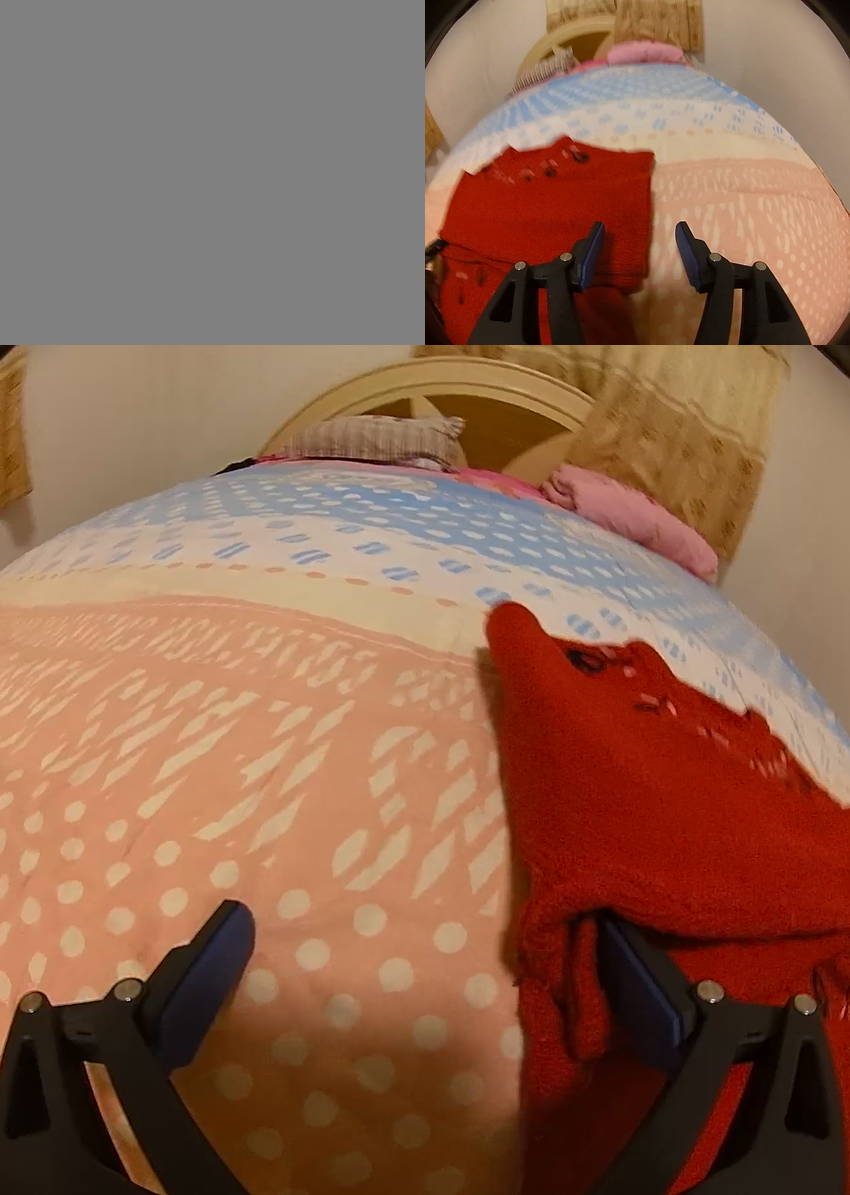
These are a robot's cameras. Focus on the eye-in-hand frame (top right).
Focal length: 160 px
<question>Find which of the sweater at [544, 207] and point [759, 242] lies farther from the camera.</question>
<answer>The sweater at [544, 207].</answer>
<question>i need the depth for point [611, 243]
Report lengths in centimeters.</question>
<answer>12.3 centimeters.</answer>
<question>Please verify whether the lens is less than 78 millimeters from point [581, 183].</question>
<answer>Nope.</answer>
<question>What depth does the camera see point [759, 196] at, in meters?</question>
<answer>0.159 meters.</answer>
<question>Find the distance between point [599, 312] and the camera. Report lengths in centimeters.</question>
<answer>8.3 centimeters.</answer>
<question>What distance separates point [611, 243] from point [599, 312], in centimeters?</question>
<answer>5.7 centimeters.</answer>
